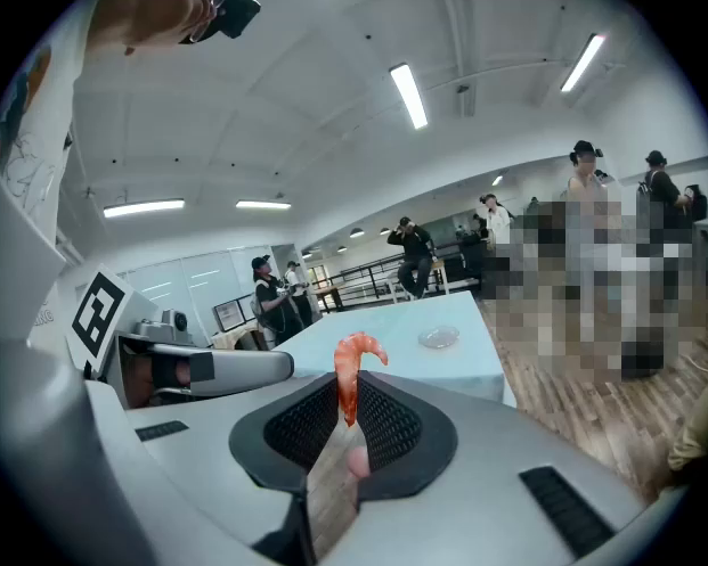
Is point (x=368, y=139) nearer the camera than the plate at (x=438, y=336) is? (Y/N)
N
